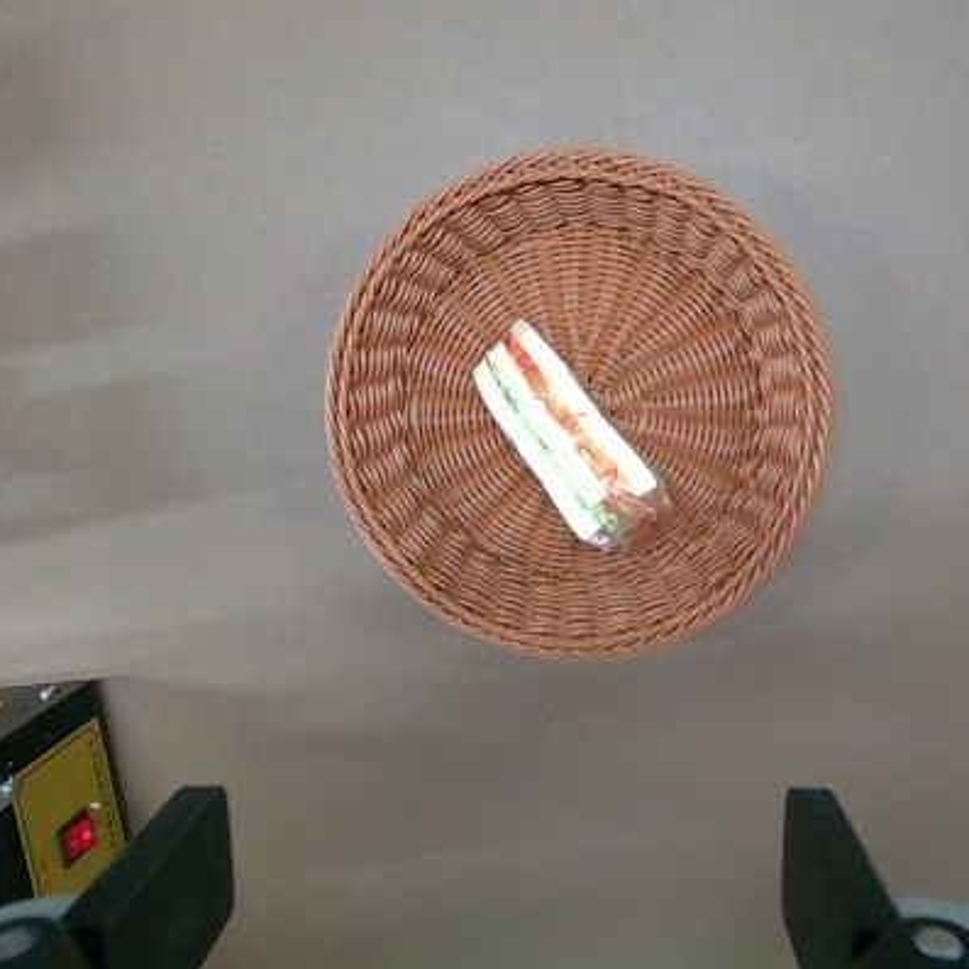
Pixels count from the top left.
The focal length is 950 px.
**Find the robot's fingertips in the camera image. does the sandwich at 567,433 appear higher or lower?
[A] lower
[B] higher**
[B]

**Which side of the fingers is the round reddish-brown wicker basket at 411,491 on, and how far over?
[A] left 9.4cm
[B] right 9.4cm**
[A]

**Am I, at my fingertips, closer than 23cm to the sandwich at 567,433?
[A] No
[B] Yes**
[A]

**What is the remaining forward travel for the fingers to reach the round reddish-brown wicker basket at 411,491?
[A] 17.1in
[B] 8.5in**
[A]

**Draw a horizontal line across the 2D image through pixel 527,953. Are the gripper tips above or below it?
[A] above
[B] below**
[A]

